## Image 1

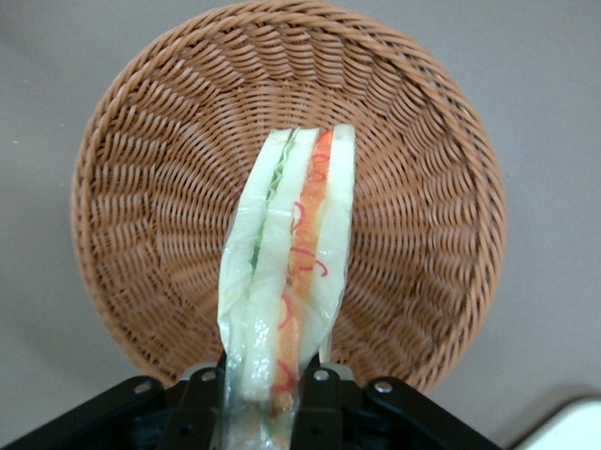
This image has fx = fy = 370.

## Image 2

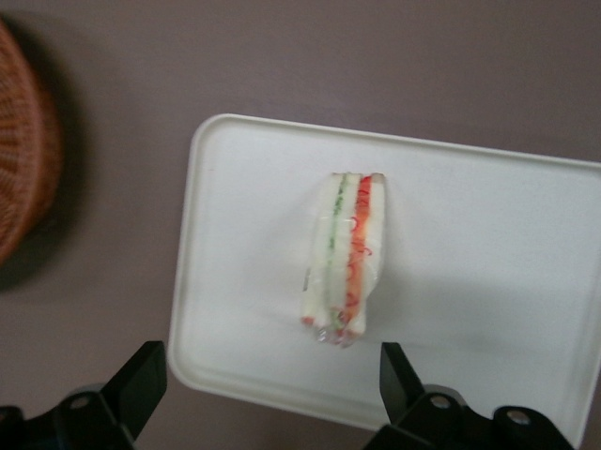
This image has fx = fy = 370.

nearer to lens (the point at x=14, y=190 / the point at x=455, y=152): The point at x=455, y=152
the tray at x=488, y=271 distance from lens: 31.7 cm
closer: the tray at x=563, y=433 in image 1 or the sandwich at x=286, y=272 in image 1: The sandwich
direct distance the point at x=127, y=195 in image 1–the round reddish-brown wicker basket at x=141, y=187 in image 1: 1.2 cm
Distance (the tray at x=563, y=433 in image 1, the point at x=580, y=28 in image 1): 30.3 cm
